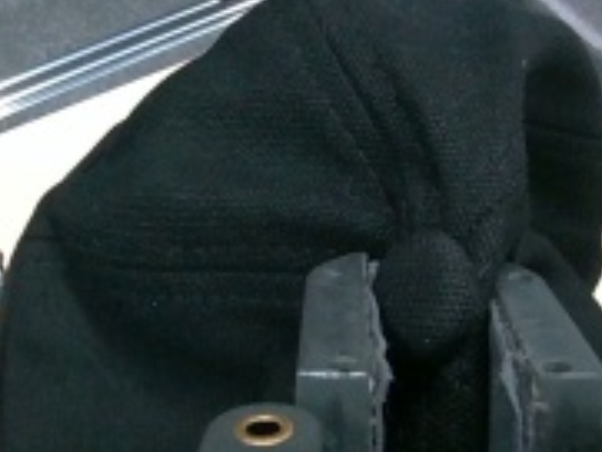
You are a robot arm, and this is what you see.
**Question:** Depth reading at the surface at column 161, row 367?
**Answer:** 137 mm

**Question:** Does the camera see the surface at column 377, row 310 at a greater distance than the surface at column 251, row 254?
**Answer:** no

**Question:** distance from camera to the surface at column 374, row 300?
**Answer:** 101 mm

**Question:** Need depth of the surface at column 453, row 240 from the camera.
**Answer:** 107 mm

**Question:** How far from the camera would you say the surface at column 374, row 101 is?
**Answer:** 119 mm

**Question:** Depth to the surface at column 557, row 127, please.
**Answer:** 167 mm

